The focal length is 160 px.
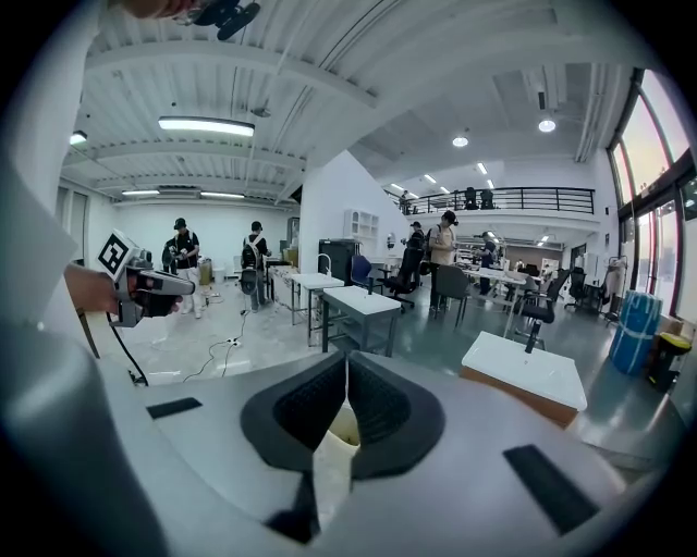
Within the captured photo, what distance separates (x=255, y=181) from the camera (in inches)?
142.32

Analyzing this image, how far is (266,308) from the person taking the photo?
293.6 cm

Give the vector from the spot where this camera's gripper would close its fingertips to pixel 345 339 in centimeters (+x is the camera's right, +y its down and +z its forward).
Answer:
(-4.1, 69.1, 168.6)

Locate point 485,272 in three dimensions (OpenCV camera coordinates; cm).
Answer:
(165.5, -2.0, 170.1)

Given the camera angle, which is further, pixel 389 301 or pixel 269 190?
pixel 269 190

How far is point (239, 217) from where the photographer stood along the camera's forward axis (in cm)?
463.8

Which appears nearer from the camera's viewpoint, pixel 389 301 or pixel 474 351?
pixel 474 351

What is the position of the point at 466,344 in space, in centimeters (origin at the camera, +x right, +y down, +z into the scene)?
(124.0, 74.8, 147.1)

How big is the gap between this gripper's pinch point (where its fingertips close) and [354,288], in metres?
1.695

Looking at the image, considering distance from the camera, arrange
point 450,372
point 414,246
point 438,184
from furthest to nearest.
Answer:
point 438,184 > point 414,246 > point 450,372

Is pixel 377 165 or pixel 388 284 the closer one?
pixel 388 284

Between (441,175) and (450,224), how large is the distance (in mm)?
4752

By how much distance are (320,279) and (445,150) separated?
609.5 centimetres

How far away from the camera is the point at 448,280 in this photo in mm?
1870

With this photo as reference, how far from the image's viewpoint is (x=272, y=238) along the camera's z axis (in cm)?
535.3

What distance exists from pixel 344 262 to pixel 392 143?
16.773 feet

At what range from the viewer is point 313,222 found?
107.76 inches

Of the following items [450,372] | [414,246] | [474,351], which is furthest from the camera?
[414,246]

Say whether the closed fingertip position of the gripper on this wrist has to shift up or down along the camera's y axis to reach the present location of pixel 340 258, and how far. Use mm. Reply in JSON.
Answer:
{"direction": "up", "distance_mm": 296}

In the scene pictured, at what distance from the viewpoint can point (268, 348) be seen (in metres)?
1.744

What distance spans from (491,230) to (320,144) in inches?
225.44

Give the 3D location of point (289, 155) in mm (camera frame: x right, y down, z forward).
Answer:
(-1108, -2174, 2536)

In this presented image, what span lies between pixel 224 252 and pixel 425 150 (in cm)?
766.5

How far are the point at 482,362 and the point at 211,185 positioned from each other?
5.516 meters

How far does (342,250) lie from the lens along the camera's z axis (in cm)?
249.0

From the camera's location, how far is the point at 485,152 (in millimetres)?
3629

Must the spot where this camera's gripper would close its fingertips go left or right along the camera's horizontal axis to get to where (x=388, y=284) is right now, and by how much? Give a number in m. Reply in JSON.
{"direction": "right", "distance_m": 0.574}
